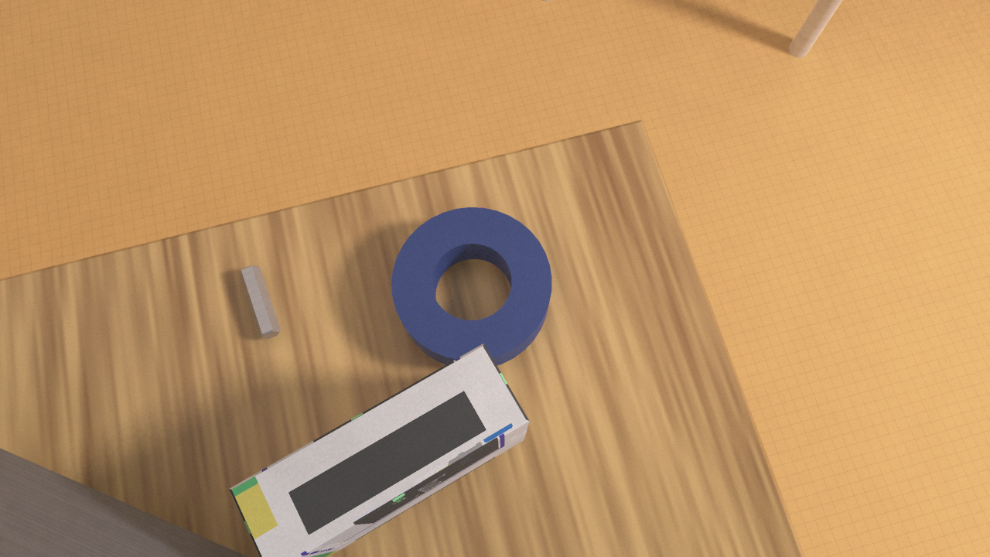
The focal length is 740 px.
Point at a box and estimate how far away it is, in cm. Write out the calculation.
Pixel: (382, 460)
Edges: (251, 538), (510, 390)
Apparent size = √((510 − 251)² + (538 − 390)²) = 298 px
True size ≈ 9.0 cm
Distance from the camera = focal length × true size / apparent size = 740 × 9.0 / 298 = 22.3 cm
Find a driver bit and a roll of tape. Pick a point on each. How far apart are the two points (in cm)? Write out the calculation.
Driver bit: at (259, 302), depth ≈ 30.4 cm
Roll of tape: at (457, 246), depth ≈ 29.8 cm
Offset across the image ≈ 8.5 cm
Depth offset = 30.4 − 29.8 = 0.6 cm
Distance = √(offset across the image² + depth offset²) = √(8.5² + 0.6²) = 8.5 cm
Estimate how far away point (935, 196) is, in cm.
100.5
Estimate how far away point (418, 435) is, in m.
0.229
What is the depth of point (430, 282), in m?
0.294
